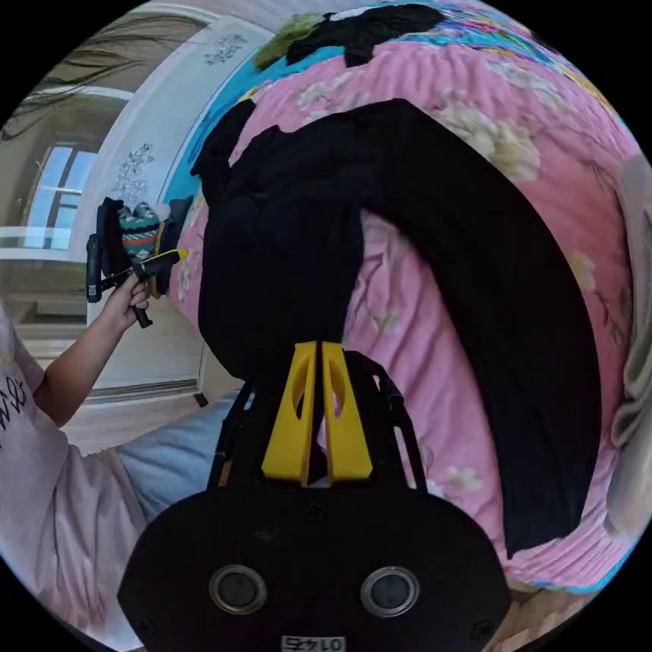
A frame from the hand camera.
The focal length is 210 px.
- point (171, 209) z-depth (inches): 28.7
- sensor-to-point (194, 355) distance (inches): 68.5
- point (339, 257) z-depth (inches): 11.2
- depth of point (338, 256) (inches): 11.2
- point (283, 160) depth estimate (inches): 14.1
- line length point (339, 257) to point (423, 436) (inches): 10.0
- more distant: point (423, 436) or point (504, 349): point (423, 436)
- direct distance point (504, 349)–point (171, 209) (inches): 46.5
